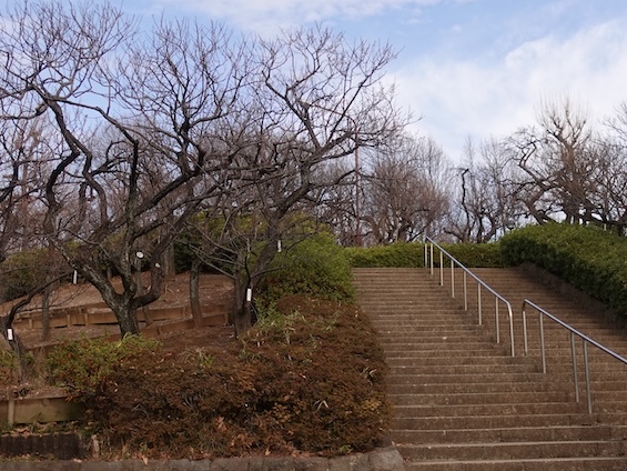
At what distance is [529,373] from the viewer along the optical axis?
1295cm

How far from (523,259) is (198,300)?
31.7 feet

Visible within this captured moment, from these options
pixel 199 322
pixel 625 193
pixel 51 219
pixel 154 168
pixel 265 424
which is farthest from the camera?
pixel 625 193

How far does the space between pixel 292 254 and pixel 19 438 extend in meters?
7.92

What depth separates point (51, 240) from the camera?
13.1 metres

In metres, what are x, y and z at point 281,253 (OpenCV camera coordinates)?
(-0.62, 0.36, 16.62)

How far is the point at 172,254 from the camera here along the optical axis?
2248cm

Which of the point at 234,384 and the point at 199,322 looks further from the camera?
the point at 199,322

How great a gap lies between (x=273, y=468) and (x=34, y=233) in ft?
19.0

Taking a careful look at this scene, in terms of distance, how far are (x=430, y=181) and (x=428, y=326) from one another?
106 feet

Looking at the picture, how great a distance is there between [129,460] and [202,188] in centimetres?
738

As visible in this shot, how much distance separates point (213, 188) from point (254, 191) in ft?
5.92

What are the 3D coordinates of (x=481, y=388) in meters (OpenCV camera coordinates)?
(2.50, 2.28, 12.46)

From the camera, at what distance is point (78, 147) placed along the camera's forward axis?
42.6ft

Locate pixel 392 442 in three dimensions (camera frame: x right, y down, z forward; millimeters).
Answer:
(971, 2548, 10300)

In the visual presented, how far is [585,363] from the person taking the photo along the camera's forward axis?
11.6m

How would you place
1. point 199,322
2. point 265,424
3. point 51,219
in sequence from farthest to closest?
point 199,322 → point 51,219 → point 265,424

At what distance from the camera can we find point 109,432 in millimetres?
9691

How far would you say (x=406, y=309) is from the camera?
59.2 feet

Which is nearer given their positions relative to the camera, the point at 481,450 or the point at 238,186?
the point at 481,450

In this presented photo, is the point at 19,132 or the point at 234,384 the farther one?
the point at 19,132

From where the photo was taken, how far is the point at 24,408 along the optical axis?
1029cm

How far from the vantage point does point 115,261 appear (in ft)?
44.8
